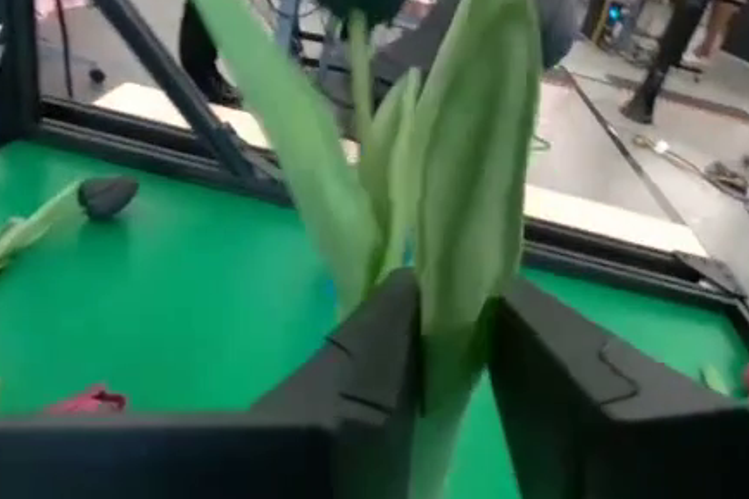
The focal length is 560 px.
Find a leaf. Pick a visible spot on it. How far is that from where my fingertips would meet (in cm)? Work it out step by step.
Where the fingertips would meet: at (440, 294), depth: about 10.9 cm
Leaf: at (287, 102), depth: about 11.8 cm
Forward = object depth - fingertip depth = 11.8 - 10.9 = 0.9 cm
Right of the fingertips: about -3.1 cm
Down from the fingertips: about -3.9 cm
Straight-line distance = sqrt(forward^2 + right^2 + down^2) = sqrt(0.9^2 + (-3.1)^2 + (-3.9)^2) = 5.1 cm
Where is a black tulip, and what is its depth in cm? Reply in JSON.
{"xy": [106, 194], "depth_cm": 45.2}
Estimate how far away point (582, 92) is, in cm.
443.7
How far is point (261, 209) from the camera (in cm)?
53.1
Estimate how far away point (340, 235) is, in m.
0.115
